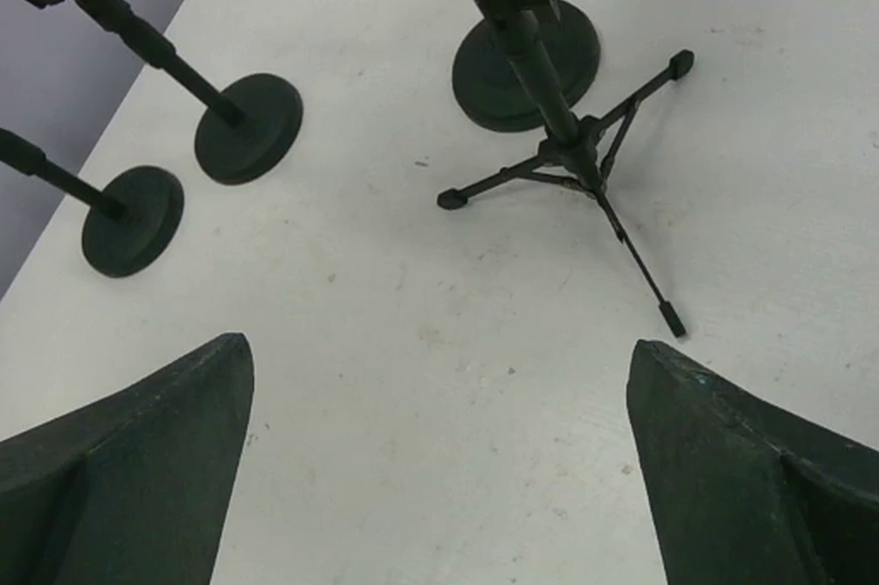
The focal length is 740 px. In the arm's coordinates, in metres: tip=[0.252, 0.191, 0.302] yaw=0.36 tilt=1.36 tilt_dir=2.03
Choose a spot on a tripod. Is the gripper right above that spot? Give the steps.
Tripod: at (516, 7)
Where the gripper would land: (682, 522)
Gap right in the picture: about -0.017 m
Gap up in the picture: about 0.203 m
Picture right, in the arm's axes = (cos(yaw), sin(yaw)) = (cos(0.36), sin(0.36)) = (0.936, 0.352)
Picture up, in the arm's axes = (-sin(yaw), cos(yaw)) = (-0.352, 0.936)
Move = gap right * picture right + gap up * picture up = -0.017 * (0.936, 0.352) + 0.203 * (-0.352, 0.936) = (-0.087, 0.184) m
Target = tip + move = (0.252, 0.191) + (-0.087, 0.184) = (0.165, 0.375) m
Distance to move = sqrt((-0.087)^2 + 0.184^2) = 0.204 m
Lined up (within 0.02 m)? 0.204 >= 0.02, so no
